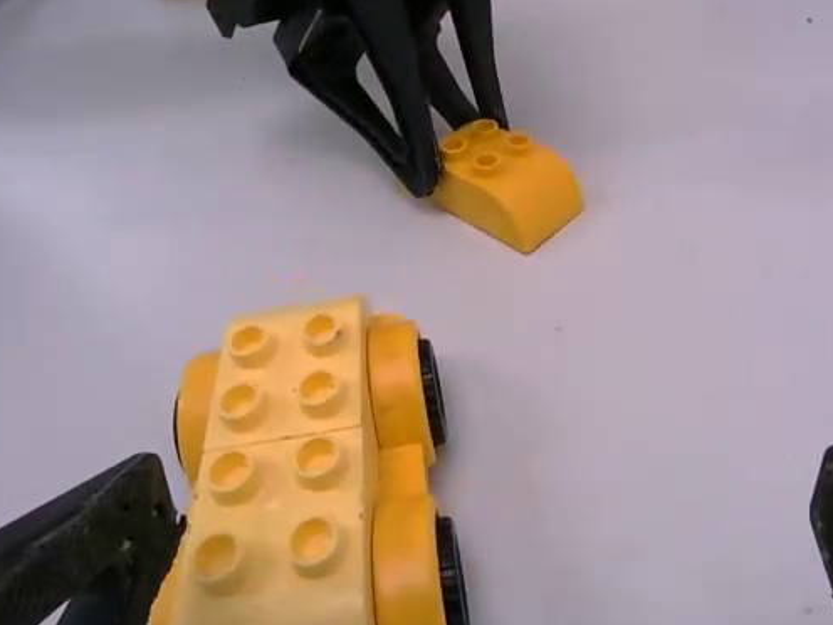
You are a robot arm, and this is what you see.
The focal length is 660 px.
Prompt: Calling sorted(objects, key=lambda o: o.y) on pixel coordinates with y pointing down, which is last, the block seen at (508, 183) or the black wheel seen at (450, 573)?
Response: The black wheel

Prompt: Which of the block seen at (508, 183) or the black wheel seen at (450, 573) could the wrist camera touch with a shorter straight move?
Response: The black wheel

